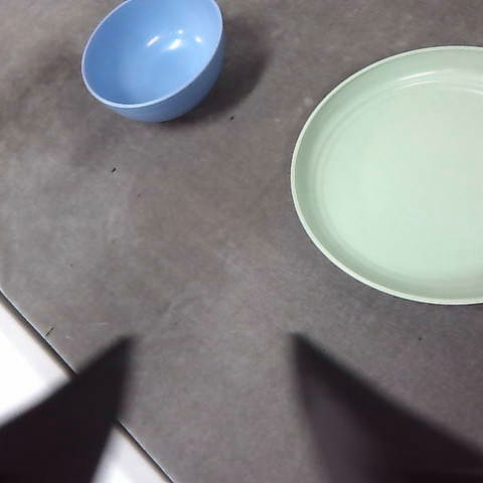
For the fingers to line up with the bowl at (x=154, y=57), the hand should shift 5.6 cm left.
The forward offset of the bowl from the gripper's fingertips along the tool axis is 39.5 cm.
The plate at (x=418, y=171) lies roughly 27.5 cm from the fingertips.
